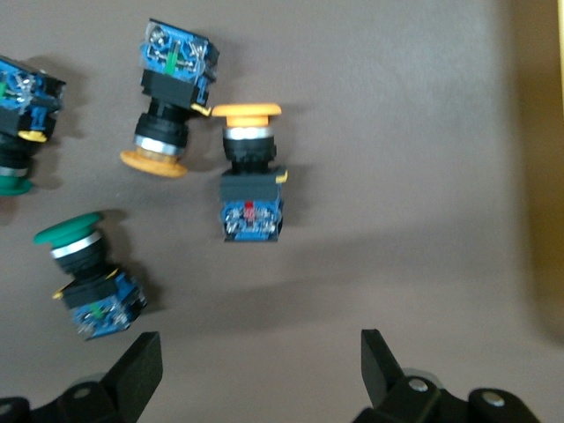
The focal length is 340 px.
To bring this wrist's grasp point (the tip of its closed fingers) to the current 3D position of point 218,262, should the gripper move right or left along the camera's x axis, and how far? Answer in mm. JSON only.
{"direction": "left", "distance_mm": 35}

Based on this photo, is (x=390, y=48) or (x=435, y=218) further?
(x=435, y=218)

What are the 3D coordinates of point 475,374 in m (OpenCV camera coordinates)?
(0.136, 0.115, 0.240)

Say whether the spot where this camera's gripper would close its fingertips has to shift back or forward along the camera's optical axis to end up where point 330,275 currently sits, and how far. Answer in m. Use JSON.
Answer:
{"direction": "forward", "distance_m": 0.068}

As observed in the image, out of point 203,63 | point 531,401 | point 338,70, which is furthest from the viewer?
point 531,401

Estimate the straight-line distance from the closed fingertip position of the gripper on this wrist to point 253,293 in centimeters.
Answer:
7.6

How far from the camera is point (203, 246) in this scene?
234mm

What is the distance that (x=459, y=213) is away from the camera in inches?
8.46

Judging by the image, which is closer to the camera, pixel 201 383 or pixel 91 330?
pixel 91 330

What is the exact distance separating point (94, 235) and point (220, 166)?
0.092 meters

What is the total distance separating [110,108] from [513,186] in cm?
25.6

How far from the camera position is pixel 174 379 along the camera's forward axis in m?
0.260

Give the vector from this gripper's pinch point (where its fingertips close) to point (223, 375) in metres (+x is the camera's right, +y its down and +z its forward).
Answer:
(-0.035, 0.064, 0.093)

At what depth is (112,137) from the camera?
0.723 feet

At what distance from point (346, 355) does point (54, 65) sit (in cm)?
27.4

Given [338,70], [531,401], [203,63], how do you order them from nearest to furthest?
[203,63] → [338,70] → [531,401]

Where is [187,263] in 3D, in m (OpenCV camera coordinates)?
(-0.067, 0.035, 0.237)

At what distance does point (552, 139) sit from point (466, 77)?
6.3 centimetres

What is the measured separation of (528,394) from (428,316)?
0.309 ft

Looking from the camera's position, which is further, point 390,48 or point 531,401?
point 531,401

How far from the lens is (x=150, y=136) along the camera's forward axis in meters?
0.187

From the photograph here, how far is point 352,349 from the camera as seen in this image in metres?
0.243

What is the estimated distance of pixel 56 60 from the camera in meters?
0.211

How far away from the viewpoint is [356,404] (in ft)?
0.832

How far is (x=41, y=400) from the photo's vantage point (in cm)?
27.4

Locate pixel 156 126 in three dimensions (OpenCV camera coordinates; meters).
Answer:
(-0.070, -0.048, 0.187)

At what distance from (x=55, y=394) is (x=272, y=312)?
0.637 ft
